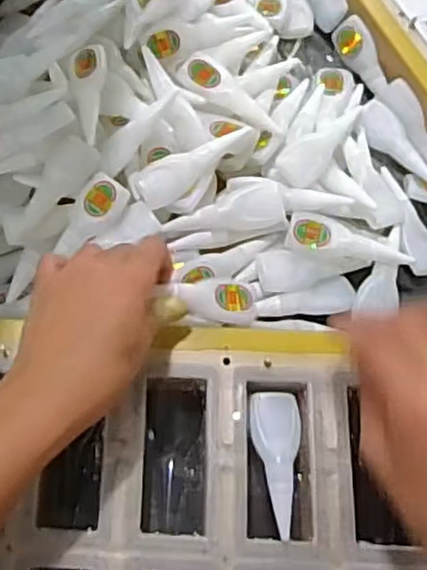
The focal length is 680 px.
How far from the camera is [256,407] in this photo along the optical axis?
1.400ft

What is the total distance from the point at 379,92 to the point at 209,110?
152 millimetres

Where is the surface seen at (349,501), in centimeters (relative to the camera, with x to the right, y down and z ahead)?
(7.8, 12.7, 40.6)

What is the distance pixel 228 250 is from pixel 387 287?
0.369ft

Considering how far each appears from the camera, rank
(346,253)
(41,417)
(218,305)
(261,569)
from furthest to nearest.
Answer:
1. (346,253)
2. (218,305)
3. (261,569)
4. (41,417)

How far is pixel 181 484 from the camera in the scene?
41.1 centimetres

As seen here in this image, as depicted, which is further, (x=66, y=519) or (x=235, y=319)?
(x=235, y=319)

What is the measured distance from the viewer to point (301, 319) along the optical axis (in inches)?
18.51

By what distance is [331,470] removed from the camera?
410 millimetres

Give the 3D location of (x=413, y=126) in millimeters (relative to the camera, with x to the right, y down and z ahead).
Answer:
(151, -122, 542)

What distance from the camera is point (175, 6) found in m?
0.540

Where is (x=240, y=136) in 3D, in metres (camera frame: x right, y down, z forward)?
(0.018, -0.104, 0.483)

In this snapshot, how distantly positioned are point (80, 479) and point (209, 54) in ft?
1.041

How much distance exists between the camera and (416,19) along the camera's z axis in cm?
54.7

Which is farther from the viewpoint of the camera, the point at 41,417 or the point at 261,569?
the point at 261,569

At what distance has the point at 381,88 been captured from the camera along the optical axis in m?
0.556

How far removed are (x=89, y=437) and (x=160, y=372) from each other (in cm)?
6.0

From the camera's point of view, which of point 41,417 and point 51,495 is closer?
point 41,417

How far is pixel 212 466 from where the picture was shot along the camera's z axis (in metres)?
0.405

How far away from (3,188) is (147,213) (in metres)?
0.112

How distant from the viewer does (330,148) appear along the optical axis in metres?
0.500

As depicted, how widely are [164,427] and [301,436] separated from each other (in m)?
0.084

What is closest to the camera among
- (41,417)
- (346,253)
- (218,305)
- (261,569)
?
(41,417)
